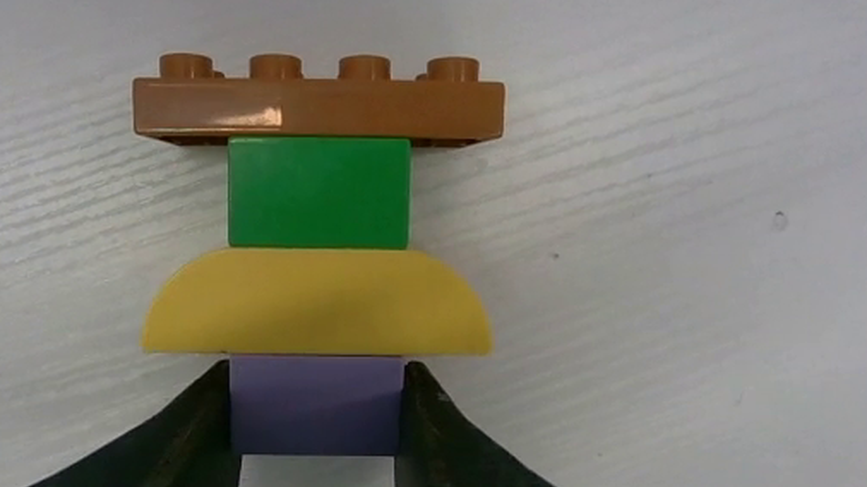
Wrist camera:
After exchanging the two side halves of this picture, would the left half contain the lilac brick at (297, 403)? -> no
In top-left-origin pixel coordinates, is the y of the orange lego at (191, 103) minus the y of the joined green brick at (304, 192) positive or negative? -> negative
